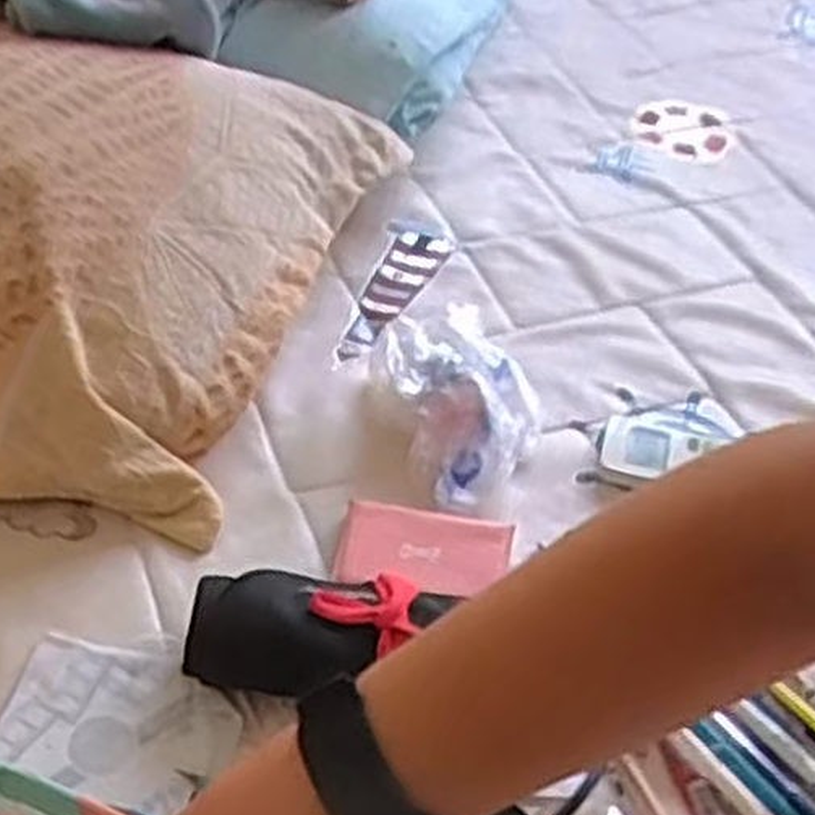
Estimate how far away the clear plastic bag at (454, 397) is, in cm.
77.5
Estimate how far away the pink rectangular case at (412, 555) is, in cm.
70.9
